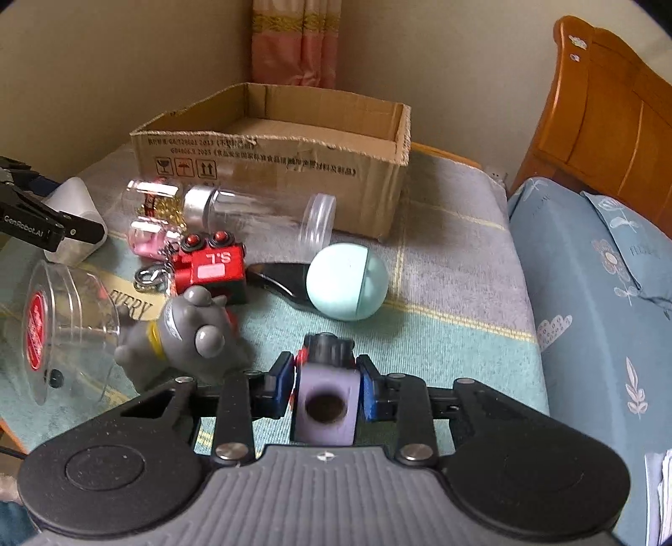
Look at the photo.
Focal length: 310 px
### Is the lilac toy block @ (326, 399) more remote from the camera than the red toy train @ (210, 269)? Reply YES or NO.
NO

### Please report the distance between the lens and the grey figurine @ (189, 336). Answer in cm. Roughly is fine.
about 15 centimetres

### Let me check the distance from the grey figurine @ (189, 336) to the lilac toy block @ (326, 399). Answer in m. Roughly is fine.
about 0.08 metres

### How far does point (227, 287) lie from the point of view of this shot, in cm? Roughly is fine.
about 19 centimetres

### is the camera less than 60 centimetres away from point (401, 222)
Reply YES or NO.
YES

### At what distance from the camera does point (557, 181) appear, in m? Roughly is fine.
about 0.75 metres

